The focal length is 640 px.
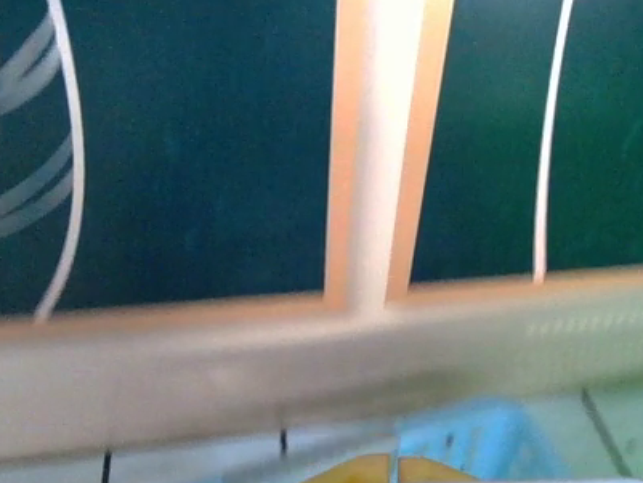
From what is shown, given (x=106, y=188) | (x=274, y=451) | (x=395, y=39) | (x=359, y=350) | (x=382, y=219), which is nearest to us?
(x=395, y=39)

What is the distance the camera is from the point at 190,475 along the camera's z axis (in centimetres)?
36.0

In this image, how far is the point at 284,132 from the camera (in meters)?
0.254

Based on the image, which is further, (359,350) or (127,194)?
(359,350)

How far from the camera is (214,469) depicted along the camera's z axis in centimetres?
36.3

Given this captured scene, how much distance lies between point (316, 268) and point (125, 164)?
98 mm

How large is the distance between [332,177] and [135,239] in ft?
0.290

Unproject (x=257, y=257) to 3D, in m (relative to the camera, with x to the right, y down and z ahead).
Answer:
(-0.029, 0.007, 0.294)

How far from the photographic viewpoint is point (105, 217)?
0.883 ft

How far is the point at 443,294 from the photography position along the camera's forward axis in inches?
12.82

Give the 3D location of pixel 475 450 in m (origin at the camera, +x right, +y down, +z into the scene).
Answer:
(0.077, 0.104, 0.307)

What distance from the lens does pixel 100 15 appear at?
0.218 m

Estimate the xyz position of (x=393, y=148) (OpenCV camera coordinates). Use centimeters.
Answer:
(3.0, -3.9, 26.5)

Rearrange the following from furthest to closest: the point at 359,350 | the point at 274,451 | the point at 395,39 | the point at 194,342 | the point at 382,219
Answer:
1. the point at 274,451
2. the point at 359,350
3. the point at 194,342
4. the point at 382,219
5. the point at 395,39

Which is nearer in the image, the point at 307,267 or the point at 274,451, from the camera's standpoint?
the point at 307,267

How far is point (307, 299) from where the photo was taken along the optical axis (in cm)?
31.5

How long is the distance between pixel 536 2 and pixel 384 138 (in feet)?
0.254

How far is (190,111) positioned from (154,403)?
175 millimetres

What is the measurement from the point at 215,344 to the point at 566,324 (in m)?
0.197

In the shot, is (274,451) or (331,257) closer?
(331,257)

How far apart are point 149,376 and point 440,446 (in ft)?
0.496

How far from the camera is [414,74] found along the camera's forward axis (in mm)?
245

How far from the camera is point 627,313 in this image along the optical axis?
1.169 ft
